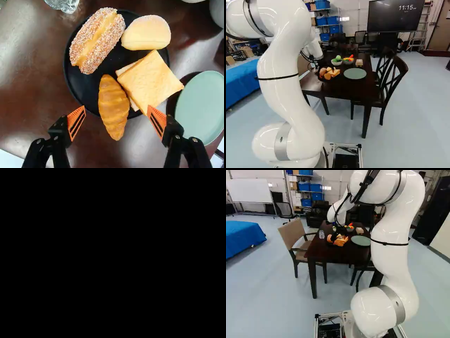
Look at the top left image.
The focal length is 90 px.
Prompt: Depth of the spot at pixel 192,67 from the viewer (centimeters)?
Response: It's roughly 25.1 centimeters from the lens.

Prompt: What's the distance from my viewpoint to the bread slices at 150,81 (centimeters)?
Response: The bread slices at 150,81 sits about 18.2 centimeters away.

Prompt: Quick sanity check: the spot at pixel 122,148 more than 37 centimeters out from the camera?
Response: No

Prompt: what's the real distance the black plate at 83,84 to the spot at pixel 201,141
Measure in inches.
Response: I'd say 8.3 inches.

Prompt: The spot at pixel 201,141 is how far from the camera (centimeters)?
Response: 8.9 centimeters, roughly.

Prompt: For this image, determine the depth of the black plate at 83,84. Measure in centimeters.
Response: 19.8 centimeters, roughly.

